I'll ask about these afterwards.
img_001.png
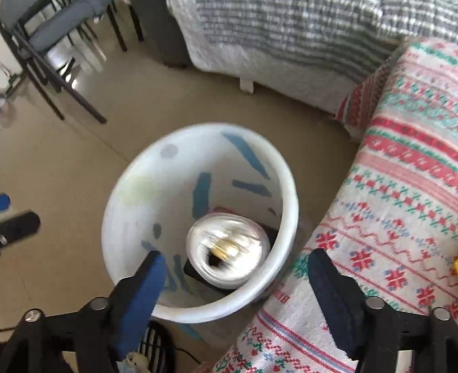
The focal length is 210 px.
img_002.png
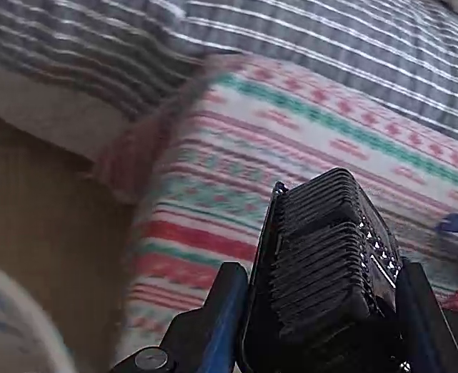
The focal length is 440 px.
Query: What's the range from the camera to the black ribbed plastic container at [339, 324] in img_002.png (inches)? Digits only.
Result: 3.7
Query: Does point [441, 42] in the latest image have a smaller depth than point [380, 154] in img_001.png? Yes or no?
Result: no
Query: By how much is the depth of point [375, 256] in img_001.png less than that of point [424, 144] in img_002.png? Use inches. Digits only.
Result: 11.6
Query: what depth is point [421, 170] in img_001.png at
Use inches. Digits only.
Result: 5.8
